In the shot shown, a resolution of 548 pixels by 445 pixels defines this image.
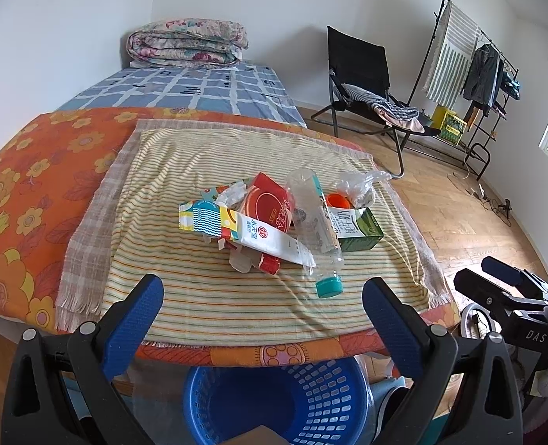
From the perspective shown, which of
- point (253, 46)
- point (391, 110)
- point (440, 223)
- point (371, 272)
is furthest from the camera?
point (253, 46)

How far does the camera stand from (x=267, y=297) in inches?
11.42

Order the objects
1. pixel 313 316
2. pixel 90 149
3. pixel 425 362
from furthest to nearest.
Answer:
pixel 90 149, pixel 313 316, pixel 425 362

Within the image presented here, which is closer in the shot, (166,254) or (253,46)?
(166,254)

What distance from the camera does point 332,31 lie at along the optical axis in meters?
1.334

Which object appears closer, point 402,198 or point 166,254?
point 166,254

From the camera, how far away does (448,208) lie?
1.304 meters

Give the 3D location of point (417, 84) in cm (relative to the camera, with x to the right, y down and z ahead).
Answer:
(124.7, -113.9, 153.1)

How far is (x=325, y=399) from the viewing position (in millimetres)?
344

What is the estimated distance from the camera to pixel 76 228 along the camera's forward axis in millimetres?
265

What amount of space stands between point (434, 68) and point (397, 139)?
0.787 meters

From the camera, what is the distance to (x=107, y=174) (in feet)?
1.168

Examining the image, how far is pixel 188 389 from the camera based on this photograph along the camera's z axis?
0.759 ft

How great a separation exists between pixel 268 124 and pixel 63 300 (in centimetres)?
65.8

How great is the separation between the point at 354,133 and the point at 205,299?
1803mm

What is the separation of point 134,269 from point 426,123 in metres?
2.165

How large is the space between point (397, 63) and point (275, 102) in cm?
156.8

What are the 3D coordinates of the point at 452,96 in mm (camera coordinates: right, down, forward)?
(1596, -1062, 1455)

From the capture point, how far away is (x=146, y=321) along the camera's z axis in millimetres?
88

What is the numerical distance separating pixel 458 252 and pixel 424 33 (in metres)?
1.916

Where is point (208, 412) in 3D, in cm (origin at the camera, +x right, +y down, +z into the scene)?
(-12.8, 39.9, 37.2)

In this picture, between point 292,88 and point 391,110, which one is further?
point 292,88

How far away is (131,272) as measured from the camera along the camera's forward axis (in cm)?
25.4
